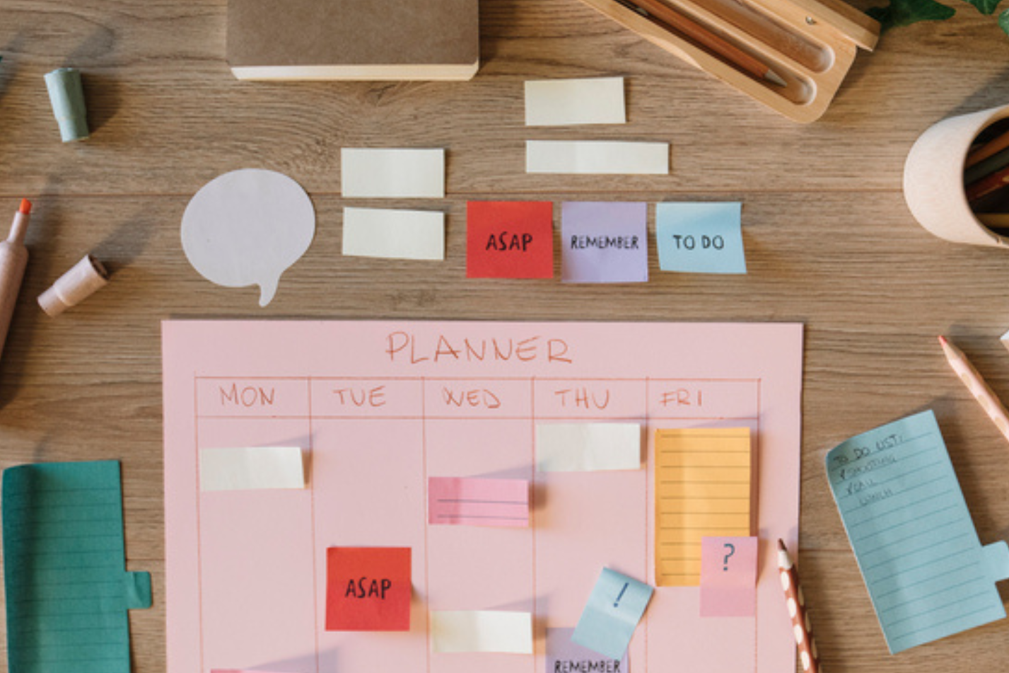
pixel (x=18, y=452)–the blue sticky note at pixel (x=916, y=535) distance: 19.3 in
pixel (x=18, y=452) z distance from camera: 22.6 in
the blue sticky note at pixel (x=916, y=535) distance from lens: 22.7 in
